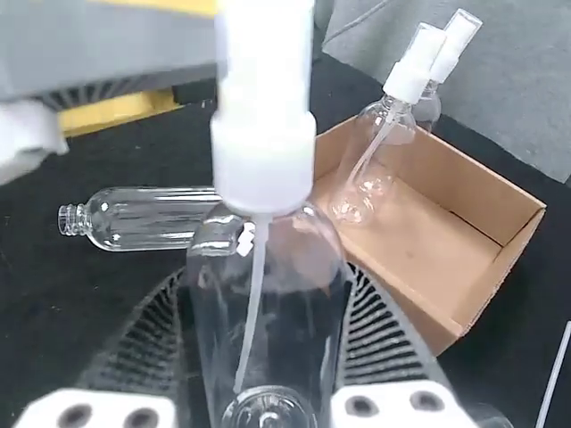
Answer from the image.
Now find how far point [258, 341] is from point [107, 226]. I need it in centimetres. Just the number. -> 18.9
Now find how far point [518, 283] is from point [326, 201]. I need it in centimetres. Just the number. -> 15.5
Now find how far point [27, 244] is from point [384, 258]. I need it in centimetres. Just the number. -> 25.0
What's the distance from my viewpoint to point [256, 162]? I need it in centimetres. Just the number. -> 9.1
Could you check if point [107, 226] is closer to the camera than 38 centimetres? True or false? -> true
